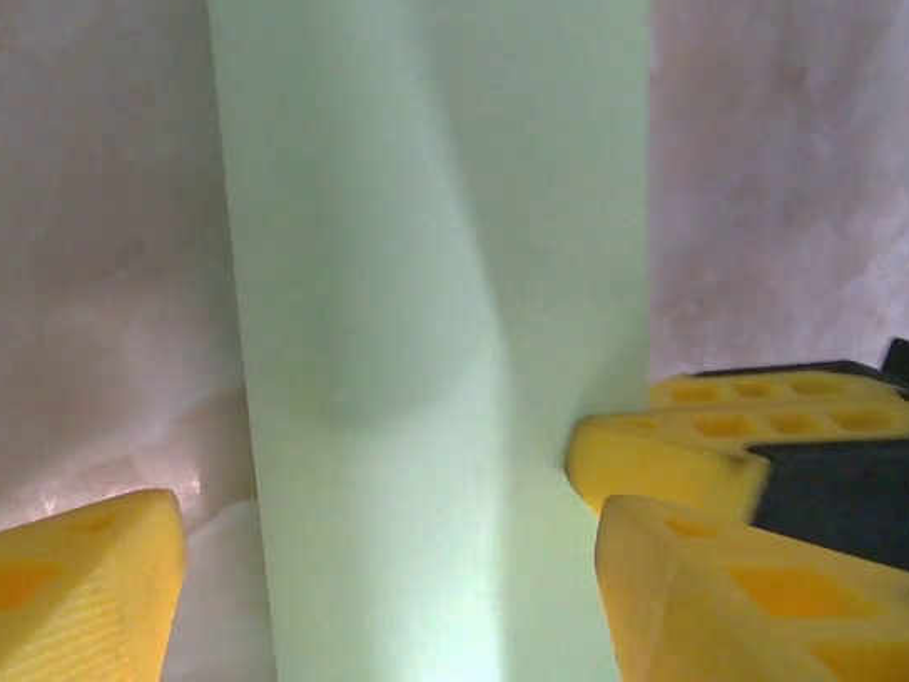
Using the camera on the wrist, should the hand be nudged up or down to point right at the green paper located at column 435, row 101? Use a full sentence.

Per the wrist feed, pointing the jaws at the green paper needs a move up.

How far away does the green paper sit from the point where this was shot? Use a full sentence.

In camera coordinates, the green paper has a depth of 11.0 cm.

